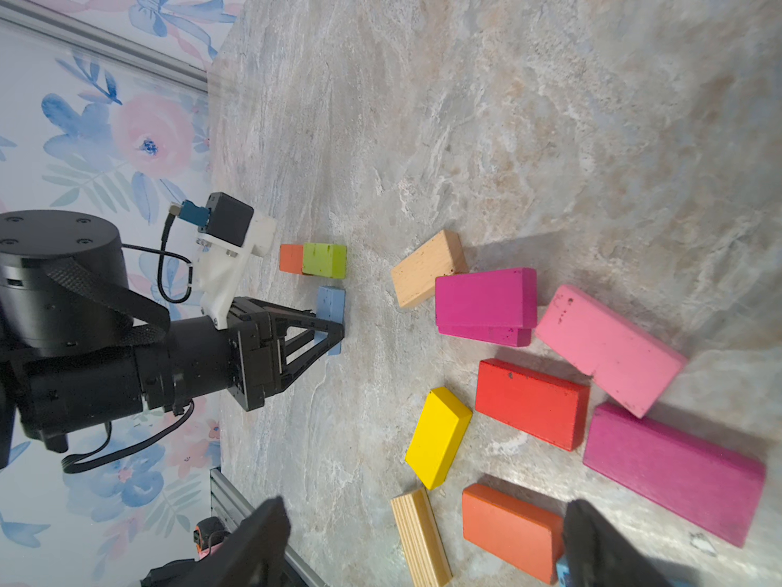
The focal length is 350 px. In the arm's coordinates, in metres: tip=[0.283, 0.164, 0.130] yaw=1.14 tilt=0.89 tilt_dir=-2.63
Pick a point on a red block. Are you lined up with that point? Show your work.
Red block: pixel (540, 403)
Where the gripper would land if lowered straight down: (590, 433)
Gap right in the picture ~ -0.027 m
Gap up in the picture ~ 0.008 m
Picture right, in the arm's axes = (cos(yaw), sin(yaw)) = (cos(1.14), sin(1.14)) = (0.418, 0.909)
Picture up, in the arm's axes = (-sin(yaw), cos(yaw)) = (-0.909, 0.418)
Move = gap right * picture right + gap up * picture up = -0.027 * (0.418, 0.909) + 0.008 * (-0.909, 0.418) = (-0.019, -0.021) m
New position = tip + move = (0.283, 0.164) + (-0.019, -0.021) = (0.264, 0.143) m
Length of the move = sqrt((-0.019)**2 + (-0.021)**2) = 0.028 m
Lined up (within 0.02 m)? 0.028 >= 0.02, so no
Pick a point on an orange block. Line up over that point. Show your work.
Orange block: pixel (508, 527)
Where the gripper would land if lowered straight down: (590, 433)
Gap right in the picture ~ -0.048 m
Gap up in the picture ~ -0.061 m
Picture right, in the arm's axes = (cos(yaw), sin(yaw)) = (cos(1.14), sin(1.14)) = (0.418, 0.909)
Picture up, in the arm's axes = (-sin(yaw), cos(yaw)) = (-0.909, 0.418)
Move = gap right * picture right + gap up * picture up = -0.048 * (0.418, 0.909) + (-0.061) * (-0.909, 0.418) = (0.035, -0.069) m
New position = tip + move = (0.283, 0.164) + (0.035, -0.069) = (0.318, 0.095) m
Length of the move = sqrt(0.035**2 + (-0.069)**2) = 0.077 m
Lined up to begin with (within 0.02 m)? 0.077 >= 0.02, so no
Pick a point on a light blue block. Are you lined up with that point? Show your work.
Light blue block: pixel (328, 296)
Where the gripper would land if lowered straight down: (590, 433)
Gap right in the picture ~ -0.243 m
Gap up in the picture ~ 0.072 m
Picture right, in the arm's axes = (cos(yaw), sin(yaw)) = (cos(1.14), sin(1.14)) = (0.418, 0.909)
Picture up, in the arm's axes = (-sin(yaw), cos(yaw)) = (-0.909, 0.418)
Move = gap right * picture right + gap up * picture up = -0.243 * (0.418, 0.909) + 0.072 * (-0.909, 0.418) = (-0.167, -0.191) m
New position = tip + move = (0.283, 0.164) + (-0.167, -0.191) = (0.116, -0.027) m
Length of the move = sqrt((-0.167)**2 + (-0.191)**2) = 0.254 m
Lined up (within 0.02 m)? 0.254 >= 0.02, so no
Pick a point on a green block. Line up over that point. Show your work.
Green block: pixel (325, 258)
Where the gripper would land if lowered straight down: (590, 433)
Gap right in the picture ~ -0.248 m
Gap up in the picture ~ 0.105 m
Picture right, in the arm's axes = (cos(yaw), sin(yaw)) = (cos(1.14), sin(1.14)) = (0.418, 0.909)
Picture up, in the arm's axes = (-sin(yaw), cos(yaw)) = (-0.909, 0.418)
Move = gap right * picture right + gap up * picture up = -0.248 * (0.418, 0.909) + 0.105 * (-0.909, 0.418) = (-0.199, -0.182) m
New position = tip + move = (0.283, 0.164) + (-0.199, -0.182) = (0.084, -0.018) m
Length of the move = sqrt((-0.199)**2 + (-0.182)**2) = 0.270 m
Lined up to begin with (within 0.02 m)? 0.270 >= 0.02, so no
